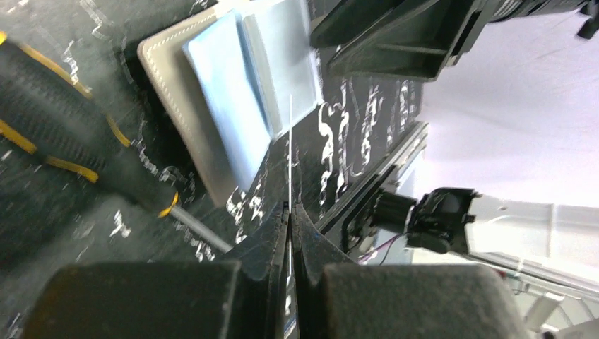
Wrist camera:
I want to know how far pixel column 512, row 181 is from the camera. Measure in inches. About 24.6 inches from the camera.
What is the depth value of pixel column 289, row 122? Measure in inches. Roughly 9.6 inches from the viewpoint.
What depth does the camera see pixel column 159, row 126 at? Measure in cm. Around 17.1 centimeters.
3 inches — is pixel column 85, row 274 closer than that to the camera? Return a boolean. true
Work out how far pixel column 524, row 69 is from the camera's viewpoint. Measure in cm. The depth is 52.9 centimeters.
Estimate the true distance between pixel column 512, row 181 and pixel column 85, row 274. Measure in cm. Roughly 76.0 centimeters.
